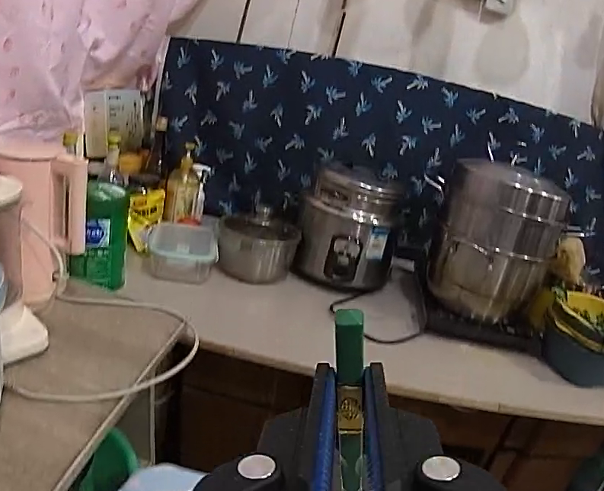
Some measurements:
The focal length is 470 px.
- camera depth of the counter at 273,330: 33.4 inches
- the counter at 273,330 / the steel steamer pot at 502,239 distance: 19.1 inches
- distance between the rice cooker at 353,235 and pixel 16,97: 29.2 inches
- the rice cooker at 353,235 depth value: 39.8 inches
- depth at the steel steamer pot at 502,239: 34.7 inches
- estimated depth of pixel 401,315: 39.8 inches
- viewer distance to pixel 202,434: 38.5 inches
